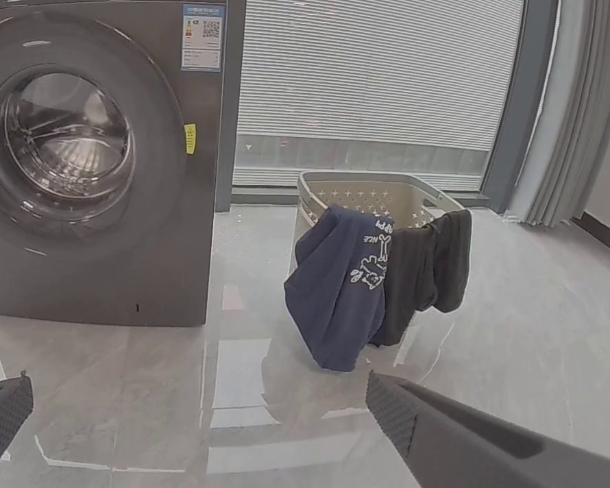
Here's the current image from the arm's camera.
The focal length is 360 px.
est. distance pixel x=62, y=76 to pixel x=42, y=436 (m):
0.674
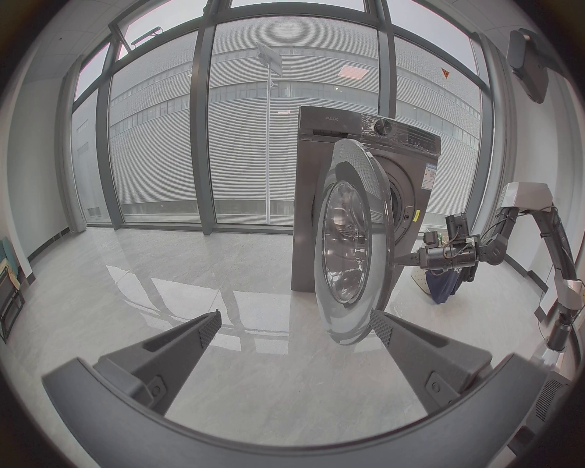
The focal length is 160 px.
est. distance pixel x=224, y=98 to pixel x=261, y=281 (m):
1.428
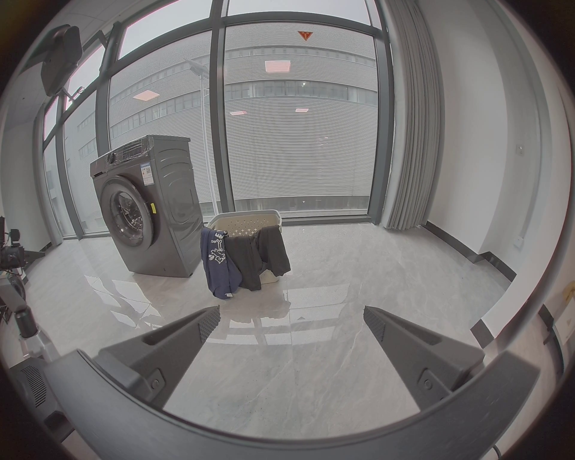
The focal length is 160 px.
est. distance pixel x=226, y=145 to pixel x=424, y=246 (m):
1.980
